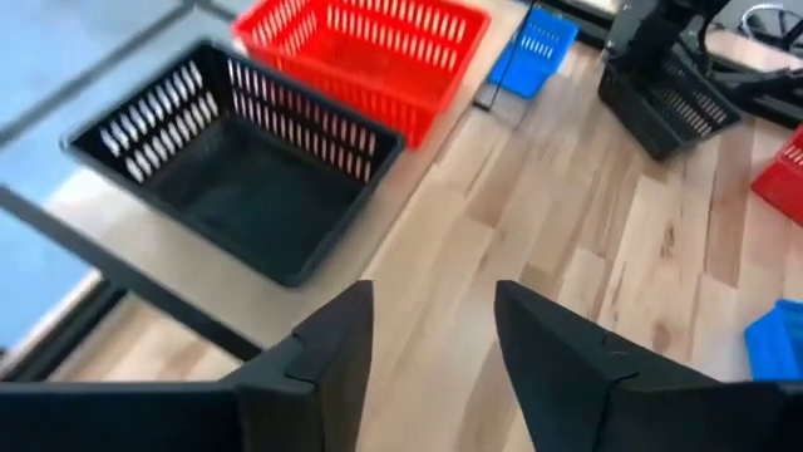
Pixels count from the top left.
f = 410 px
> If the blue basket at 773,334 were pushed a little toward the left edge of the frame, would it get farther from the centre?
no
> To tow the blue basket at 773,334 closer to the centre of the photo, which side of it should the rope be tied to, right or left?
left
